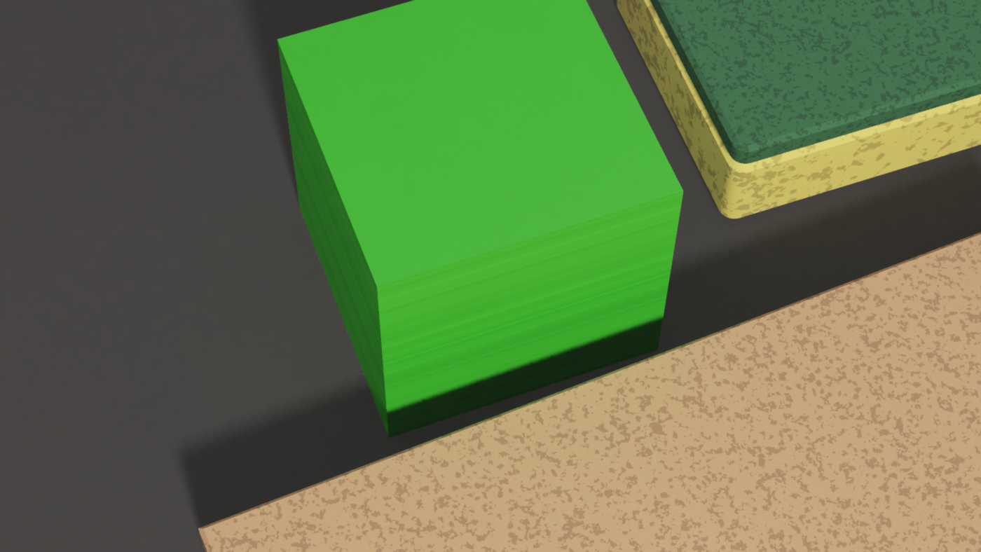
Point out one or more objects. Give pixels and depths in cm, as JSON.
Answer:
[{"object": "block", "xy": [479, 199], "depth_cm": 34.4}]

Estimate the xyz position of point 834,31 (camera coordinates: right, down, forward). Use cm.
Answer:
(6.9, -4.9, 40.0)

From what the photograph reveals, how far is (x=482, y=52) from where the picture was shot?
14.18 inches

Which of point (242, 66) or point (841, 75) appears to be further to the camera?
point (242, 66)

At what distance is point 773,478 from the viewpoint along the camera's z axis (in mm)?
352

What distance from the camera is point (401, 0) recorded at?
438mm

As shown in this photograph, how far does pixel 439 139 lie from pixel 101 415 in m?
0.089

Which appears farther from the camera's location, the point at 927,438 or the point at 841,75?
the point at 841,75

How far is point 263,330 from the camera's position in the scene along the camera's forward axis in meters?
0.394

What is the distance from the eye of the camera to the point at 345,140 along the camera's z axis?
1.148ft

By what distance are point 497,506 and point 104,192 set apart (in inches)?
4.59

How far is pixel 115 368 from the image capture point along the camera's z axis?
15.32 inches

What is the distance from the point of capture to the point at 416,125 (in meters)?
0.352

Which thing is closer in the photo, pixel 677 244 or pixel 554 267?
pixel 554 267

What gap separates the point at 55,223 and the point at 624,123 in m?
0.126

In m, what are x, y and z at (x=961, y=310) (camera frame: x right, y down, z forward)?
(0.087, 0.006, 0.370)

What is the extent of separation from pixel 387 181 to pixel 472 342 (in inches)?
1.41

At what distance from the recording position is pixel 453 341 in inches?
14.15
